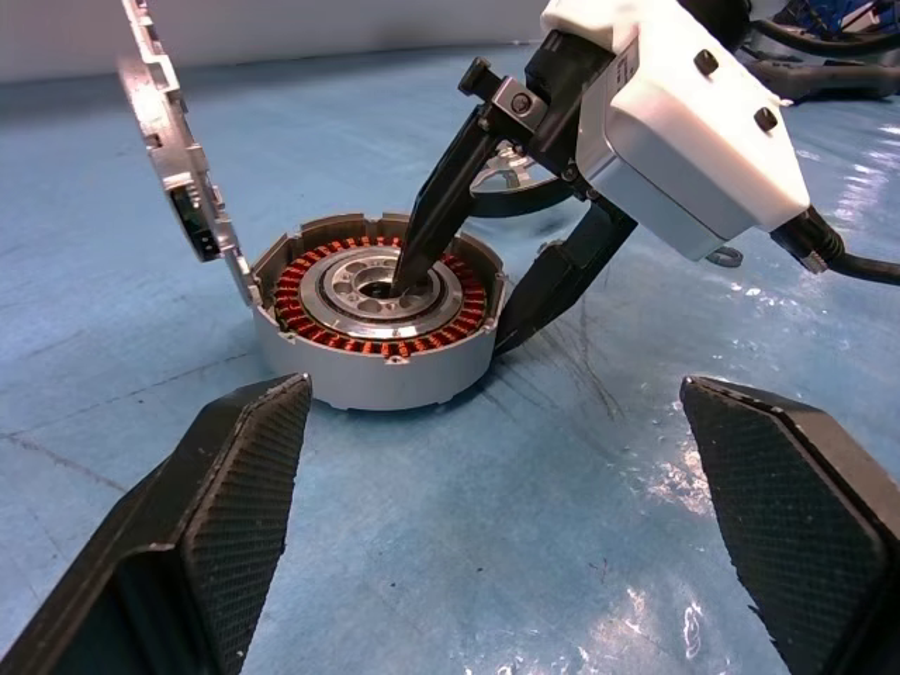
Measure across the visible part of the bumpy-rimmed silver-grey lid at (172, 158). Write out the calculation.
True size ≈ 1.2 cm
Edges: (152, 166), (202, 147)
Apparent size = √((202 - 152)² + (166 - 147)²) = 53 px
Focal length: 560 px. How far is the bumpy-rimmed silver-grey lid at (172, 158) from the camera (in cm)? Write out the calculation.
Depth = focal length · true size / apparent size = 560 · 1.2 / 53 = 12.7 cm
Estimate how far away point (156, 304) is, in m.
0.224
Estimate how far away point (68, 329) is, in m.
0.208
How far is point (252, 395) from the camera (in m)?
0.084
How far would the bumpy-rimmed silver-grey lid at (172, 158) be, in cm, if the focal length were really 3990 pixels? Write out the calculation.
Depth = focal length · true size / apparent size = 3990 · 1.2 / 53 = 90.3 cm
